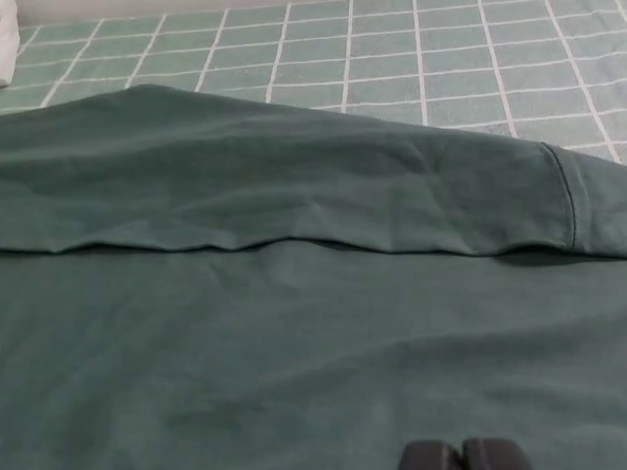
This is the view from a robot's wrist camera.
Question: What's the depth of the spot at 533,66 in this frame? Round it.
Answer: 23 in.

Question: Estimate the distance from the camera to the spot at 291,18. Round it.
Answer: 29 in.

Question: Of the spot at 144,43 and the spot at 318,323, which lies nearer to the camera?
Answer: The spot at 318,323.

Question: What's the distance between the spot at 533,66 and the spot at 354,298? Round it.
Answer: 10 in.

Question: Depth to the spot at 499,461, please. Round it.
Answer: 4 in.

